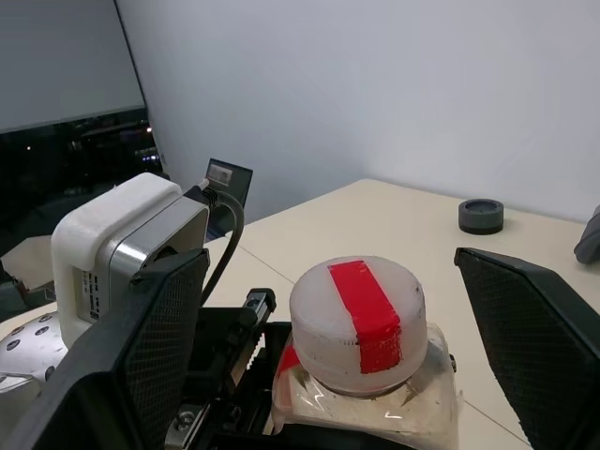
1. Pixel x=66, y=262 or pixel x=522, y=315, farther from camera?
Pixel x=66, y=262.
2. Figure out whether pixel x=169, y=222 or pixel x=171, y=372 is nearer the camera.
Pixel x=171, y=372.
3. How far into the scene is pixel x=181, y=292, counting from the camera?
Around 3.2 in.
4. Estimate how far pixel x=171, y=372 lies from pixel x=353, y=366 in the physical scene.
Around 1.6 in.
